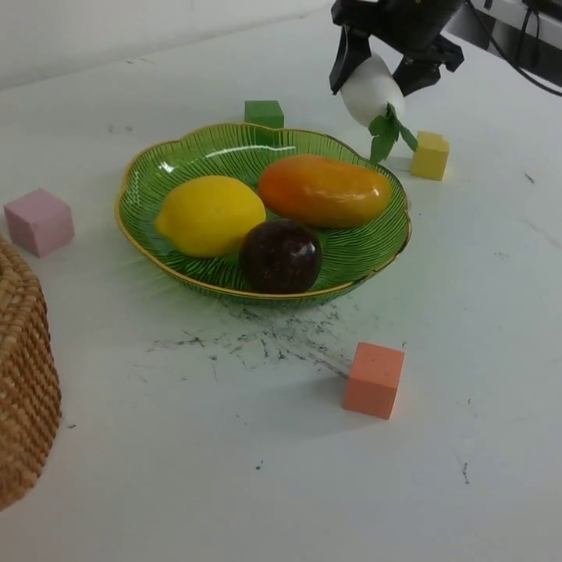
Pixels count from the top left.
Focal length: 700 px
the lemon located at 211,208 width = 6.4 cm
camera range to the lemon located at 211,208 = 53.8 cm
